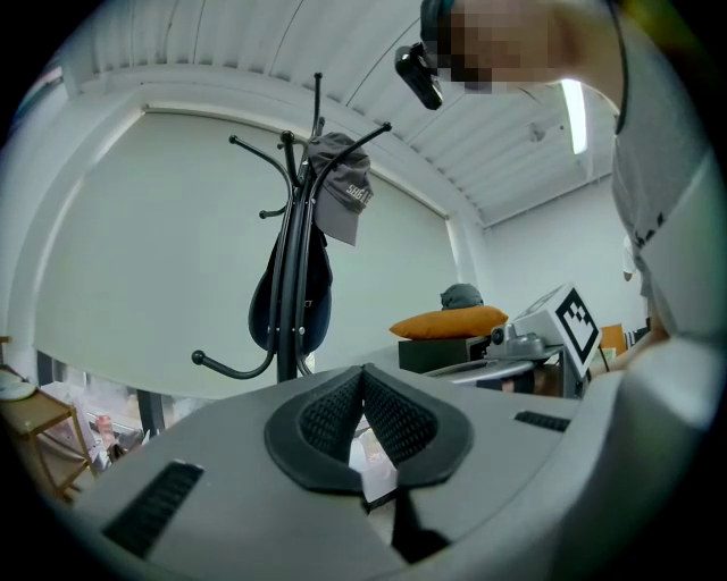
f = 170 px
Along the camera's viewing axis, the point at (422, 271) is 152.9cm out.
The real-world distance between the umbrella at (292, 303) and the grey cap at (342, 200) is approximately 23.1cm.
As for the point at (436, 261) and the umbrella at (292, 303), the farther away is the point at (436, 261).
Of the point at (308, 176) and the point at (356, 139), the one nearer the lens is the point at (308, 176).
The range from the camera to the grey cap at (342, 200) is 33.2cm.
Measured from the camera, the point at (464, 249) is 199.4cm away.
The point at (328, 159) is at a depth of 31.8cm.
